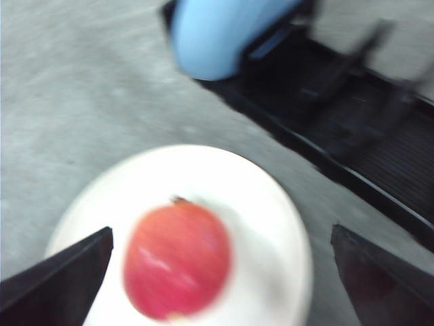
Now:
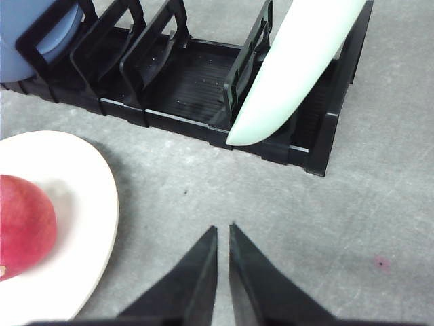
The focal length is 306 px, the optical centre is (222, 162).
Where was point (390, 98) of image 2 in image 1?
out of view
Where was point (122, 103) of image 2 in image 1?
[321, 150]
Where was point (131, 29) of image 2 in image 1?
[344, 57]
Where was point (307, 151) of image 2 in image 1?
out of view
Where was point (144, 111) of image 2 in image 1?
[345, 169]
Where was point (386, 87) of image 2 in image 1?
out of view
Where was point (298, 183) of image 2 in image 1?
out of view
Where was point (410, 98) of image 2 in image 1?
out of view
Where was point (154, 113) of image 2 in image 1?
[356, 175]
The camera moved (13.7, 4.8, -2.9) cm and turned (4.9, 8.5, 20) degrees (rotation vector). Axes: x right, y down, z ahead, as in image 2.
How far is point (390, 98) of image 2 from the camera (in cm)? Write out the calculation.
Same point in image 1: out of view, so can't triangulate
Depth ~ 28.2 cm
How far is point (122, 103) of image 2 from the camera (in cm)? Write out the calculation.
Same point in image 1: (321, 150)
Lens distortion: small
With the camera's turn undone = (321, 150) rotated by (-4.9, -8.5, -20) degrees = (268, 151)
Parallax in x = 268 - 122 = 146 px
Pixels from centre = 268 - 222 = 46 px
Depth = (focal length * move right - pixels from centre * move ahead) / parallax = (306 * 13.7 - 46 * (-2.9)) / 146 = (4192.2 - (-133.4)) / 146 = 4325.6 / 146 = 29.6 cm
